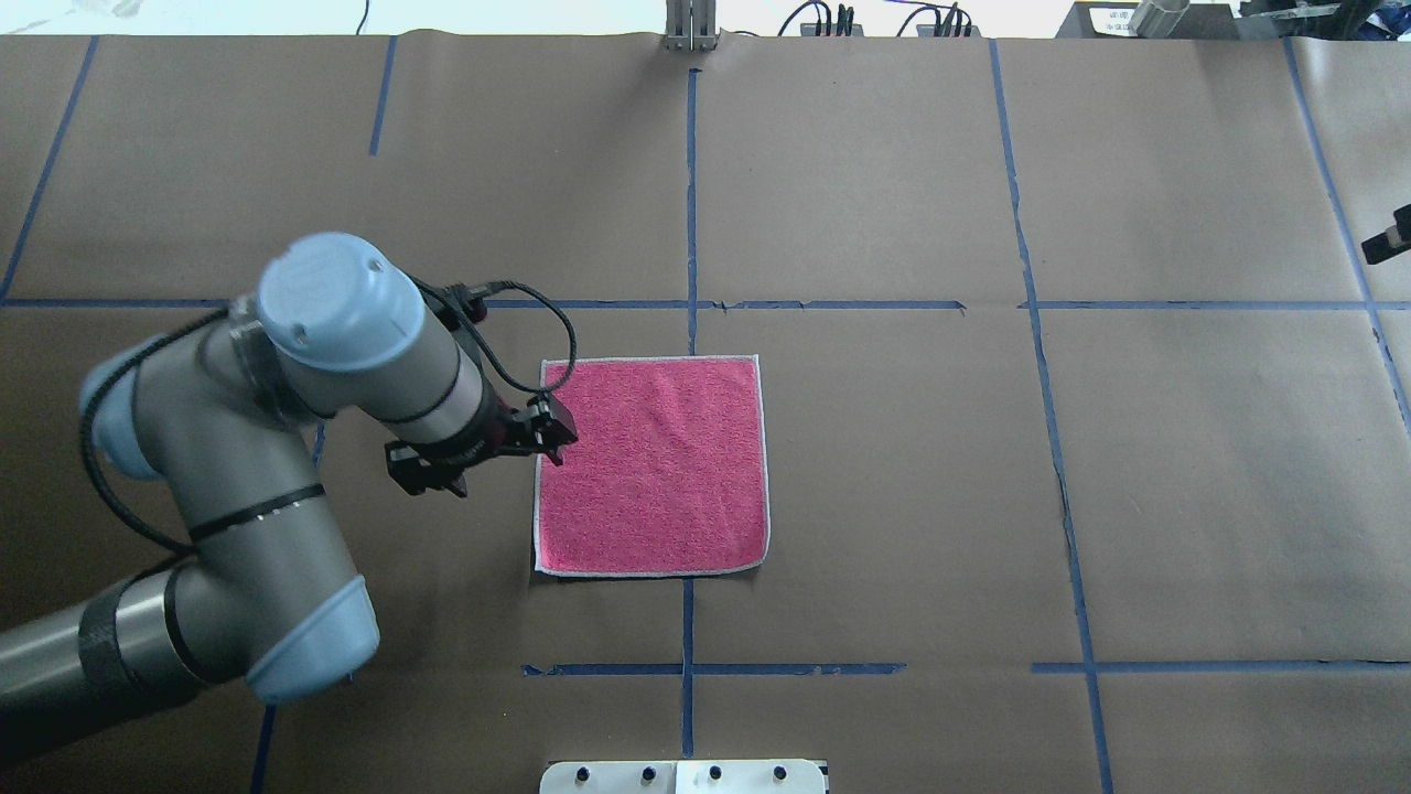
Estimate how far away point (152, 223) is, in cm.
93.2
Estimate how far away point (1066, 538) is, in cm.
80.2
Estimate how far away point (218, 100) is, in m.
0.987
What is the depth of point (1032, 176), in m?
0.968
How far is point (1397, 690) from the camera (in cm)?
75.8
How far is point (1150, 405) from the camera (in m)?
0.859
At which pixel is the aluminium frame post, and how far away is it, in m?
(690, 24), 0.991 m
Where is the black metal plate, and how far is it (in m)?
(1086, 20), 1.107 m
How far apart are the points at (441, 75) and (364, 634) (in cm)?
80.3
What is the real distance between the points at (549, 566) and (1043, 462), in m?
0.535
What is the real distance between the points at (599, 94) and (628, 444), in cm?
48.4
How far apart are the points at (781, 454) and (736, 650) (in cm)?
20.6
